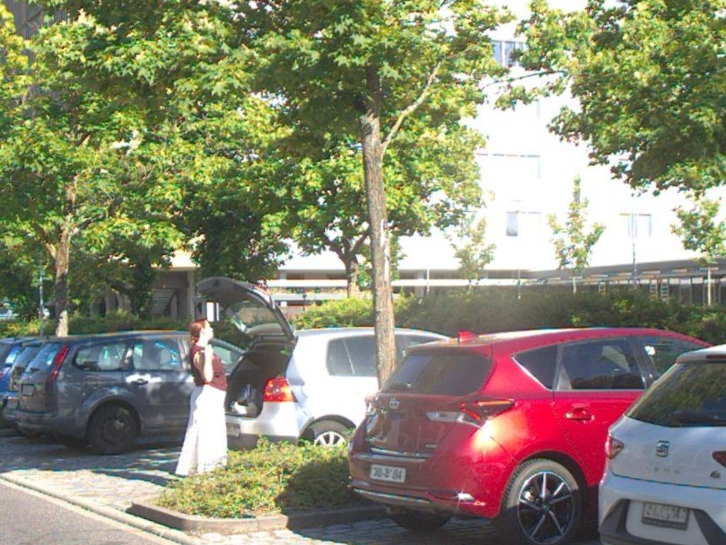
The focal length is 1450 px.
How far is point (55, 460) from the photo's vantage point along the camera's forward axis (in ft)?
60.8

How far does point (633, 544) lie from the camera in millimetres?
7912

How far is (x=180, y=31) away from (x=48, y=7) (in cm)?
119

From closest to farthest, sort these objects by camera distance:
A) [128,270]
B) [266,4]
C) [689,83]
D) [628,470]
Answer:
1. [628,470]
2. [266,4]
3. [689,83]
4. [128,270]

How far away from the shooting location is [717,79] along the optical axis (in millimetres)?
21063

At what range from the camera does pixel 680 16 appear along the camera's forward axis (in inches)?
856

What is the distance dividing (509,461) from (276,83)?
14.5 feet

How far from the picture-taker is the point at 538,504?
9.84 meters

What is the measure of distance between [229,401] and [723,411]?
754 centimetres

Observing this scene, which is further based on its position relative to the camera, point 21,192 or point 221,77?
point 21,192

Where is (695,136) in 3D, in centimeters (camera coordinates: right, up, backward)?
(448, 174, -1999)

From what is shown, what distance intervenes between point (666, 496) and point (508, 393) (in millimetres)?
2298

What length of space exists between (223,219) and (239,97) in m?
28.2

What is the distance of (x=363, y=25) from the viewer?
11.9m

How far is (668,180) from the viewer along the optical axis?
63.8 ft

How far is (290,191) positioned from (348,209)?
153 inches

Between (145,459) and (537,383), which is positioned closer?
(537,383)

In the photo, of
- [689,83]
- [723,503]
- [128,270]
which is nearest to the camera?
[723,503]

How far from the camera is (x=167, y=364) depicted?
19.1 m

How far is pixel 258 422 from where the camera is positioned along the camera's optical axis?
1433 cm

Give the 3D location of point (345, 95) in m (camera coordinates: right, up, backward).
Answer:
(-0.16, 1.48, -12.80)

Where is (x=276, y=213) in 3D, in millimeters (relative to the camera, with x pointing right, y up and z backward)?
(-2069, 1352, -34807)

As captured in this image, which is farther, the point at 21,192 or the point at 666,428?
the point at 21,192
